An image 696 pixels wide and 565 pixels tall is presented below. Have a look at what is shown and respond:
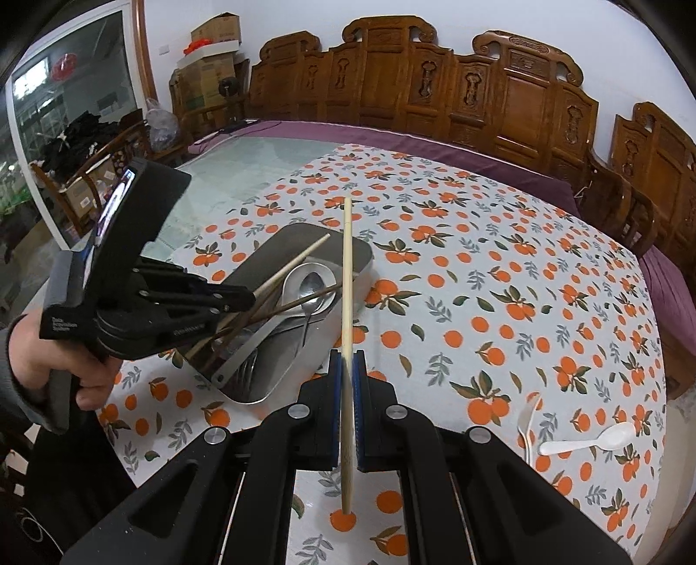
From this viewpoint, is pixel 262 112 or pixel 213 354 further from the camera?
pixel 262 112

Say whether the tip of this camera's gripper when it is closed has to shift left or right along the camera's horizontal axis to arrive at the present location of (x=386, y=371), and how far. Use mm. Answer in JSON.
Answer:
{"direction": "right", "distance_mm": 37}

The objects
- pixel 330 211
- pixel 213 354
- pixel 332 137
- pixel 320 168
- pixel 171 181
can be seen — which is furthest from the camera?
pixel 332 137

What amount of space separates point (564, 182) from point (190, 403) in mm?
1366

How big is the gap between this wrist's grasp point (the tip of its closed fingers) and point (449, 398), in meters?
0.15

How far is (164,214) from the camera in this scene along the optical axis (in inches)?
4.34

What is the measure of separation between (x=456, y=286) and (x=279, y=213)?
308 mm

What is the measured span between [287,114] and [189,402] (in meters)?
1.75

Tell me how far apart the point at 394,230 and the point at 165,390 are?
374 mm

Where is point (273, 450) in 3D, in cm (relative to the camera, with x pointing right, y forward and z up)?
(-2.0, 6.2, -4.2)

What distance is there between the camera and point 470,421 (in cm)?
20.7

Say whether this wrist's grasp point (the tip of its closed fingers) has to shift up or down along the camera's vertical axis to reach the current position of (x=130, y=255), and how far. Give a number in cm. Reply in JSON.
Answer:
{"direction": "up", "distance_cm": 5.6}

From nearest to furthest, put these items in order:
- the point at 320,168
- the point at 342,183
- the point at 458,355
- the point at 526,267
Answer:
the point at 458,355, the point at 526,267, the point at 342,183, the point at 320,168

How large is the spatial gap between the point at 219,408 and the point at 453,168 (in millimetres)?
653

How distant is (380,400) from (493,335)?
0.23m

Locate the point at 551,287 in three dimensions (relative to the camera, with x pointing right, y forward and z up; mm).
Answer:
(297, 305, 8)

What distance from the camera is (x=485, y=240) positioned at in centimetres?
37.2

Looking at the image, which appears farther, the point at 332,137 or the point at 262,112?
the point at 262,112

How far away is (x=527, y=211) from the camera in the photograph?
43.7 cm

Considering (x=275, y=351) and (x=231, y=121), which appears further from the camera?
(x=231, y=121)

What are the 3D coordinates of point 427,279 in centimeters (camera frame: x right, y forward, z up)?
(10.1, 32.2, 1.8)

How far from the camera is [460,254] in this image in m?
0.35

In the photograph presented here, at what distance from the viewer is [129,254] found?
10.3cm

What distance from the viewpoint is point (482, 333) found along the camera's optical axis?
267 mm

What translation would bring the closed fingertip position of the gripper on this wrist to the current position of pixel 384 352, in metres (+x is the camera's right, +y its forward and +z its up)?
(0.037, 0.132, -0.023)

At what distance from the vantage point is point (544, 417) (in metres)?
0.19

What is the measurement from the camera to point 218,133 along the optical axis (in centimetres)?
135.0
